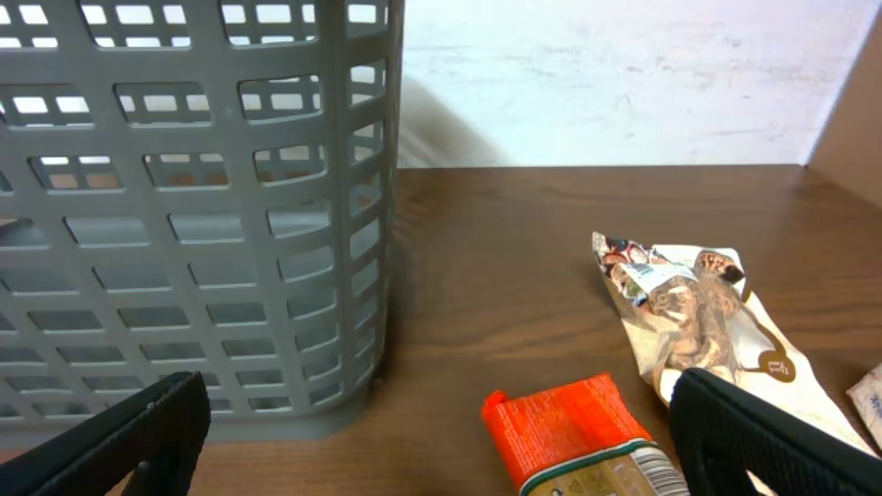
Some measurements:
How far ahead of the fingertips, along the approach axis, is the grey basket at <195, 139>? -> Around 7.0 cm forward.
How much do I need to move up or down, in my own frame, to center the gripper on the grey basket at <195, 139>? -> Move 4.3 cm up.
Relative to my fingertips, how far to the side is the grey basket at <195, 139>? -> It's 7.7 cm left.
